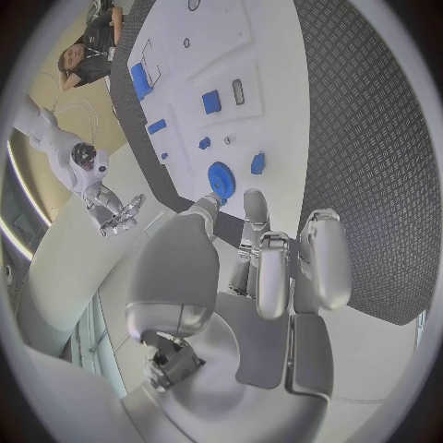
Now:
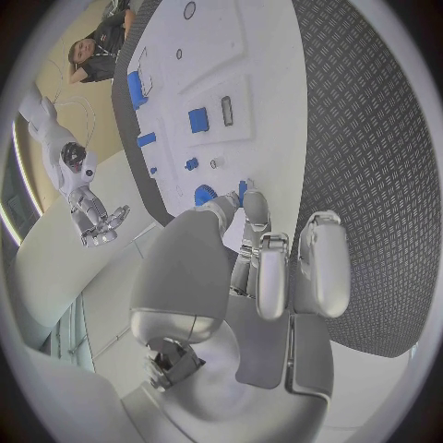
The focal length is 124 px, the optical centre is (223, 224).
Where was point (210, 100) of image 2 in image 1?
[222, 83]
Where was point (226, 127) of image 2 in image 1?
[238, 106]
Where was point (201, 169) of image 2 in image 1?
[215, 147]
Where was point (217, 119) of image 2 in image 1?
[229, 100]
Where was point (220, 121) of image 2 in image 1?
[231, 101]
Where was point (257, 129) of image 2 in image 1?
[266, 106]
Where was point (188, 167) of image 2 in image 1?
[201, 146]
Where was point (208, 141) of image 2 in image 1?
[220, 120]
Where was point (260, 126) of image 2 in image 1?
[269, 104]
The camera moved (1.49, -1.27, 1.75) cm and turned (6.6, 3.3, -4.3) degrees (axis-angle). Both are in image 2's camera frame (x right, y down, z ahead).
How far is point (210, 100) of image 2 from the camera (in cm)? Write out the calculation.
Match in image 1: (222, 83)
Lens distortion: too large to triangulate
Depth by eye ≈ 11.1 cm
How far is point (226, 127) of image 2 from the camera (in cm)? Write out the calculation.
Match in image 1: (238, 106)
Lens distortion: too large to triangulate
Depth by eye ≈ 11.9 cm
